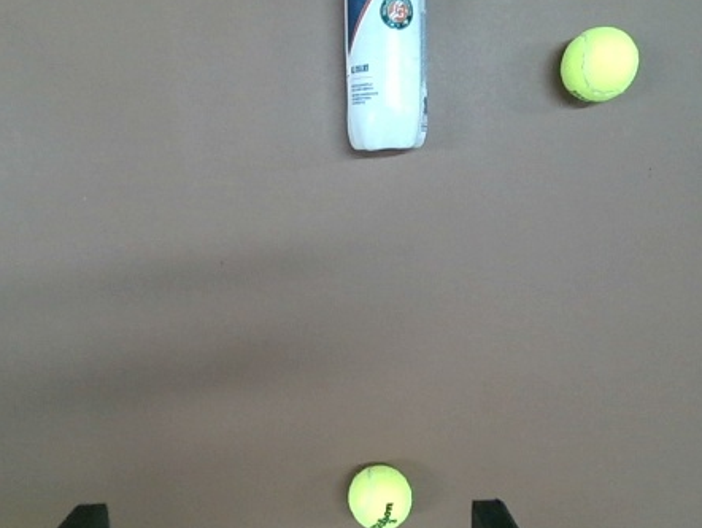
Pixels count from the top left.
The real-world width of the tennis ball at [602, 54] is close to 6.5 cm.
